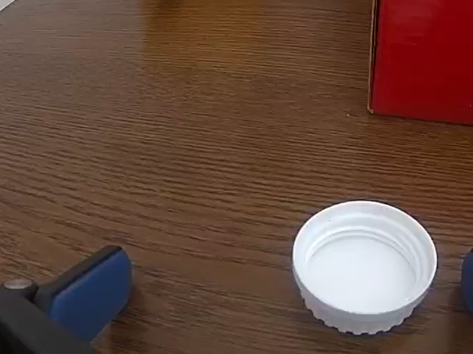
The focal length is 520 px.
Which way must the camera pan, left or right, for the box at (472,48) to arrive at the middle of the frame?
right
Which way should the wrist camera pan, left or right, to push the box at (472,48) out of the image soonest?
left
